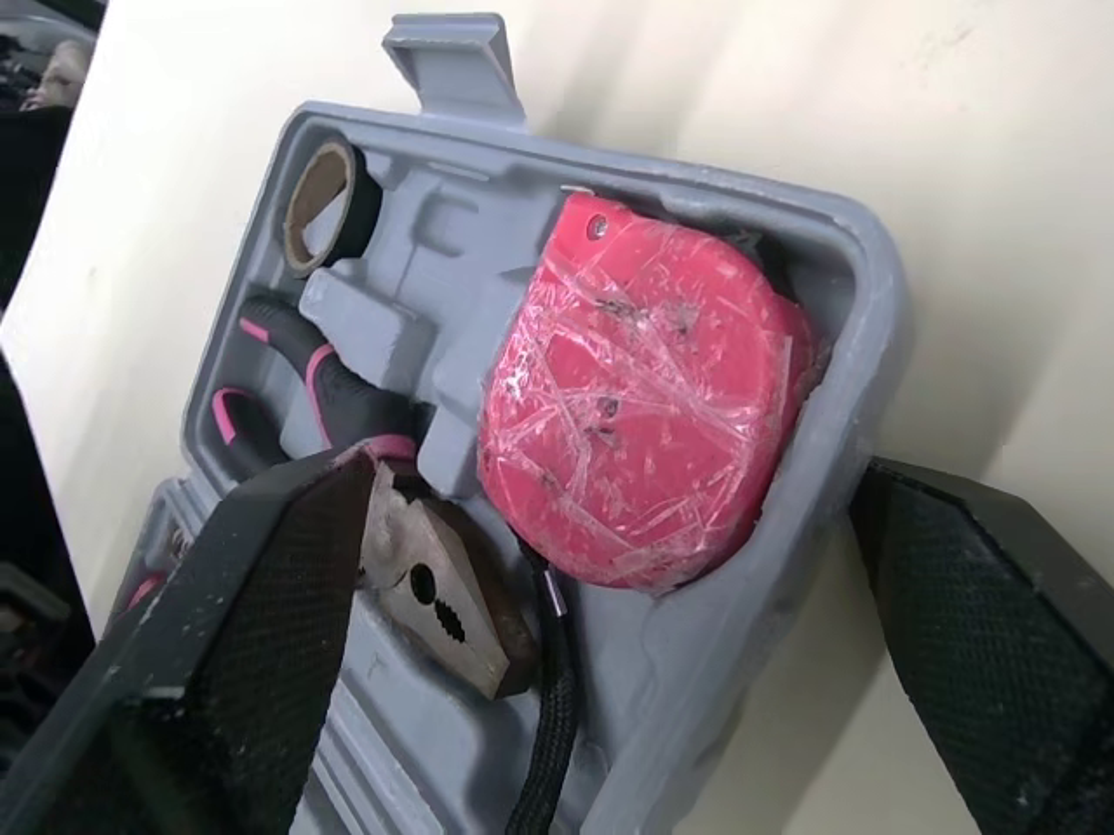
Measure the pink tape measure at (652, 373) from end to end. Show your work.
Real size: about 5.1 cm
Edge pixels: (570, 575), (709, 235)
Size in the image = sqrt((709 - 570)^2 + (575 - 235)^2) = 367 px
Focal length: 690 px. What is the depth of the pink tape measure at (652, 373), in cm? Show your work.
Depth = focal length * real size / size in the image = 690 * 5.1 / 367 = 9.6 cm
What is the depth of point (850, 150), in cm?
10.4
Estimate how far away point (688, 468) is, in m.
0.085
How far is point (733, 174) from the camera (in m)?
0.092
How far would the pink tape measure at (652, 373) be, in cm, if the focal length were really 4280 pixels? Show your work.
Depth = focal length * real size / size in the image = 4280 * 5.1 / 367 = 59.5 cm
